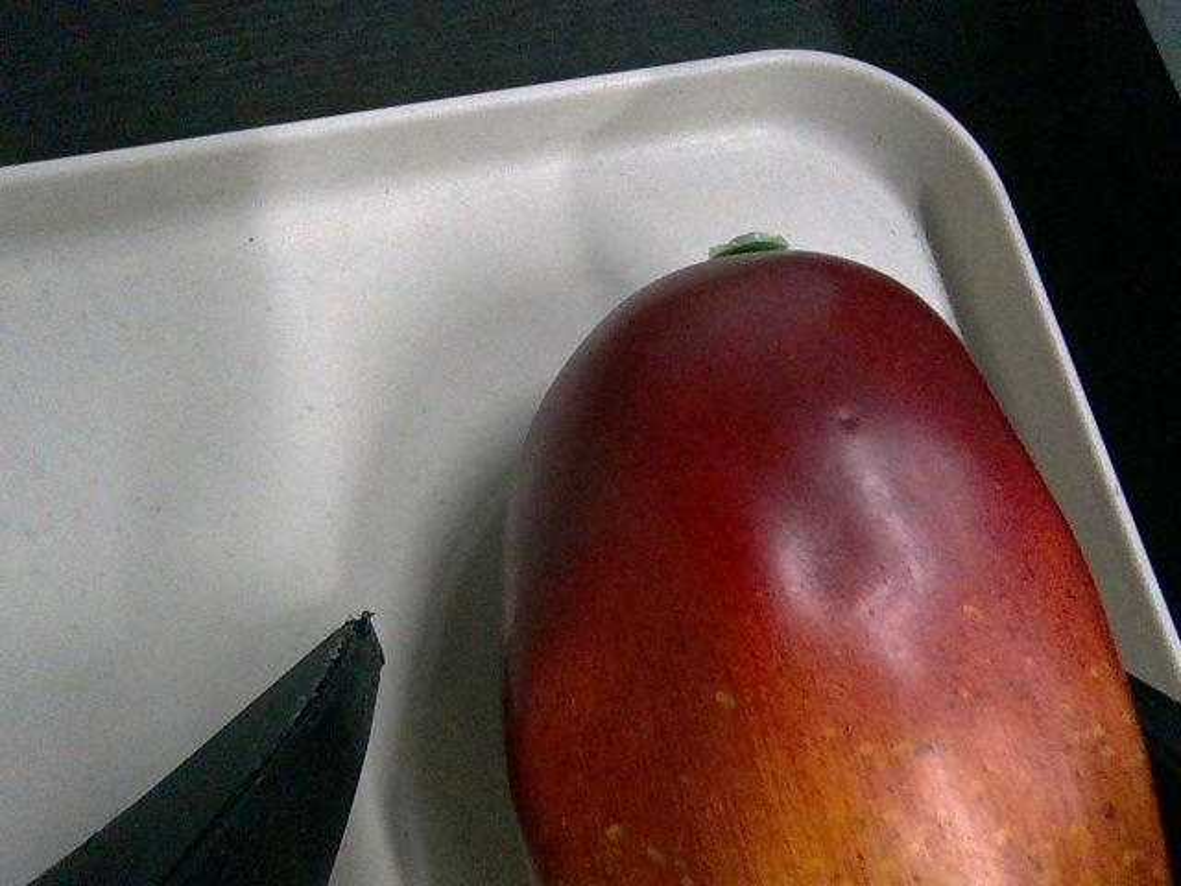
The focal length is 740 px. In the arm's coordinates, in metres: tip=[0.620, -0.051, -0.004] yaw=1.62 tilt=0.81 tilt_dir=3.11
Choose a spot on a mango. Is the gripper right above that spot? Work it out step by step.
Mango: pixel (812, 610)
Going straight down, the gripper lands at: (674, 626)
Gap right in the image ≈ 0.007 m
Gap up in the image ≈ -0.001 m
Image right, in the arm's axes = (cos(yaw), sin(yaw)) = (cos(1.62), sin(1.62)) = (-0.049, 0.999)
Image up, in the arm's axes = (-sin(yaw), cos(yaw)) = (-0.999, -0.049)
Move = gap right · image right + gap up · image up = 0.007 · (-0.049, 0.999) + (-0.001) · (-0.999, -0.049) = (0.001, 0.007) m
Target = tip + move = (0.620, -0.051) + (0.001, 0.007) = (0.621, -0.044) m
Length of the move = √(0.001² + 0.007²) = 0.007 m
Lined up (within 0.02 m)? 0.007 < 0.02, so yes
